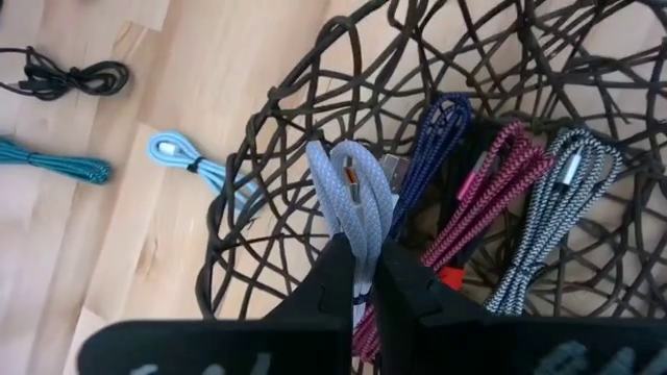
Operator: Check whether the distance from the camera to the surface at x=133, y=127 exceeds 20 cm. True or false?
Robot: True.
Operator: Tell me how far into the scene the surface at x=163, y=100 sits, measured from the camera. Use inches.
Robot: About 11.6 in.
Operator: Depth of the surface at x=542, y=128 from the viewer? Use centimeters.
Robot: About 20.6 cm.
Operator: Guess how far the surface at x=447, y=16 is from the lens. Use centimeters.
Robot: About 22.7 cm.
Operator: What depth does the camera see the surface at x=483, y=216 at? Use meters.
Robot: About 0.178 m.
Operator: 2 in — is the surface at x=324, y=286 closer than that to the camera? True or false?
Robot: False.
